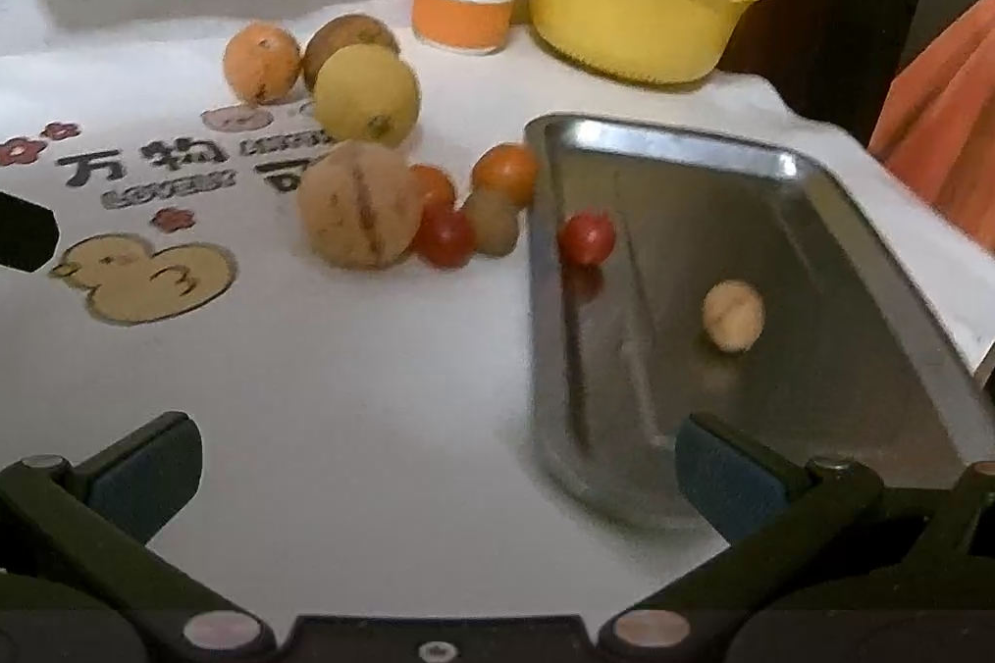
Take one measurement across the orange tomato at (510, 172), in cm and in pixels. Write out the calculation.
True span: about 2.9 cm
Opposite edges: (478, 159), (534, 182)
Span in the image = sqrt((534 - 478)^2 + (182 - 159)^2) = 61 px
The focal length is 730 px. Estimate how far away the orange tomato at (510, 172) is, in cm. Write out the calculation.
Distance from the camera = focal length * true span / span in the image = 730 * 2.9 / 61 = 34.7 cm
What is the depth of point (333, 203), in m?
0.278
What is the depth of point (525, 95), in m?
0.506
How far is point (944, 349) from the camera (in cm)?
27.7
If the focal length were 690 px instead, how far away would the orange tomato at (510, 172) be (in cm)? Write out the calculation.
Distance from the camera = focal length * true span / span in the image = 690 * 2.9 / 61 = 32.8 cm
